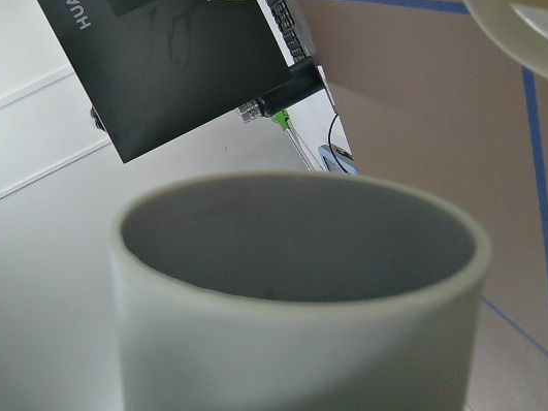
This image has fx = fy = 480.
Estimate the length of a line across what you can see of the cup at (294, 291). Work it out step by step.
True span ≈ 7.5 cm
Edge pixels: (115, 291), (479, 291)
Apparent span = 479 - 115 = 364 px
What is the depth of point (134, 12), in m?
0.758
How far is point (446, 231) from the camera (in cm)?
12.4
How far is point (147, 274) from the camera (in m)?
0.088
